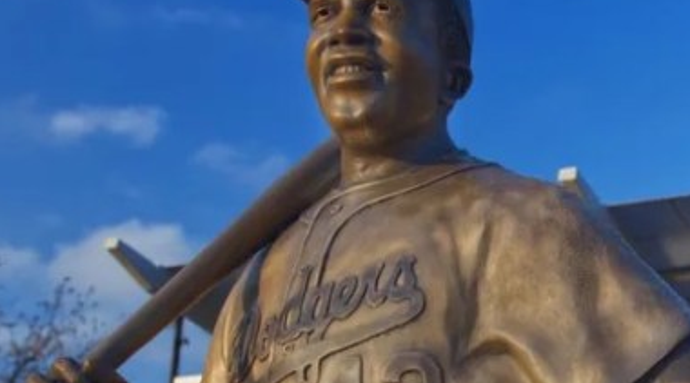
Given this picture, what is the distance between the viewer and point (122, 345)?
3.19m

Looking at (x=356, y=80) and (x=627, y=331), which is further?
(x=356, y=80)

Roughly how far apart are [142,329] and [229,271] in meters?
0.31

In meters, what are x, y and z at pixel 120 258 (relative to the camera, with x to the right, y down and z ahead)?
(-1.92, 0.58, 13.21)

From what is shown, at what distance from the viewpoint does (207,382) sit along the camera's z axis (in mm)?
3396

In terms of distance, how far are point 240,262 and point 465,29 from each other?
0.73 meters

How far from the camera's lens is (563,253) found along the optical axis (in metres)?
2.83

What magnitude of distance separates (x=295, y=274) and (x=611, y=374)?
835 millimetres

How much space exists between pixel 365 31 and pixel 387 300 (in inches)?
22.5

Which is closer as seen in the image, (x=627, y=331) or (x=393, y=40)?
(x=627, y=331)

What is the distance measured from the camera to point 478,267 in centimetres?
291

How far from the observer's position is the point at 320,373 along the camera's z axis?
115 inches

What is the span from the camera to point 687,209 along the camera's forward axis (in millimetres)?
11413

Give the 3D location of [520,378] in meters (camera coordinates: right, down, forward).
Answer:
(0.32, 0.34, 2.77)

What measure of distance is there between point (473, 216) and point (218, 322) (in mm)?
771

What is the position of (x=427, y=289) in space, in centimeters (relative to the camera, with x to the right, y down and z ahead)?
(16, 18, 289)

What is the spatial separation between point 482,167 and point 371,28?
1.19ft

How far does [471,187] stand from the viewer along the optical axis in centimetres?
307

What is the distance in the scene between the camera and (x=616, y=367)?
260cm

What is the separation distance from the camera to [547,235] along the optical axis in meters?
2.86
